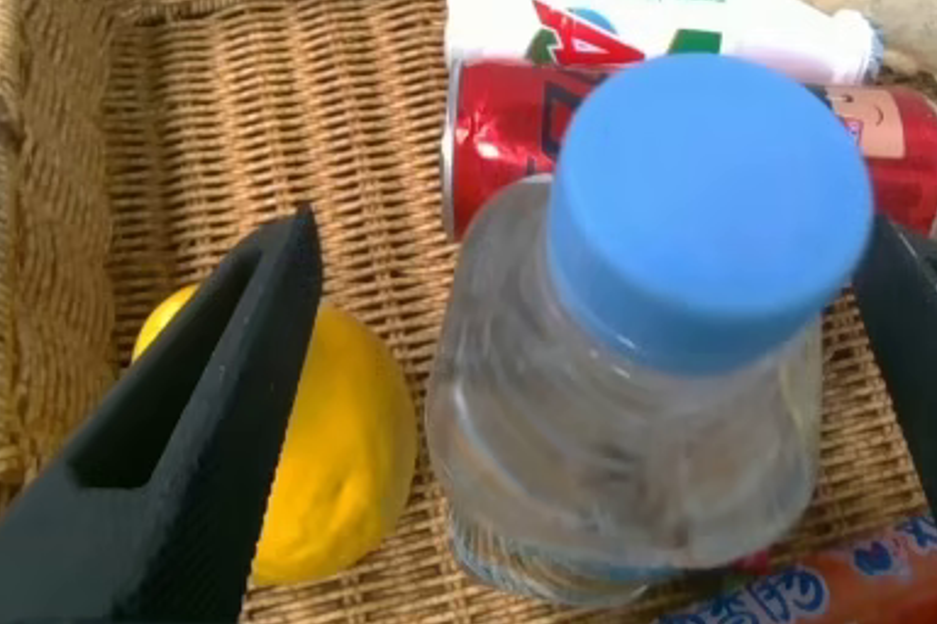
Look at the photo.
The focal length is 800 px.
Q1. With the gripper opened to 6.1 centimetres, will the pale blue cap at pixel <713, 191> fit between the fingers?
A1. yep

